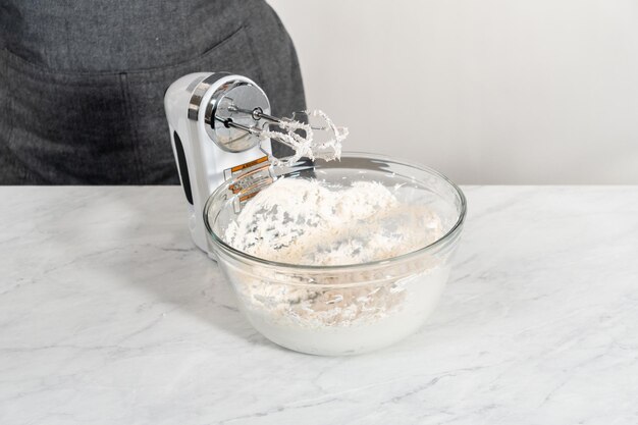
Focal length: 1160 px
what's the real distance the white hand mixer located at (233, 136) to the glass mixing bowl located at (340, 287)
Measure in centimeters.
approximately 25.4cm
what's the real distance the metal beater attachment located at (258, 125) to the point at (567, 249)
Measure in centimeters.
approximately 35.8cm
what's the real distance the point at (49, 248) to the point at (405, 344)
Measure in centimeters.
approximately 44.9cm
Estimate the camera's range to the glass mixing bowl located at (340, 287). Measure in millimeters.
approximately 1056mm
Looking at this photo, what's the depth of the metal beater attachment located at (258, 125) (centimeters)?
approximately 122.6cm
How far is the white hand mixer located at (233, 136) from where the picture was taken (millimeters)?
approximately 1230mm
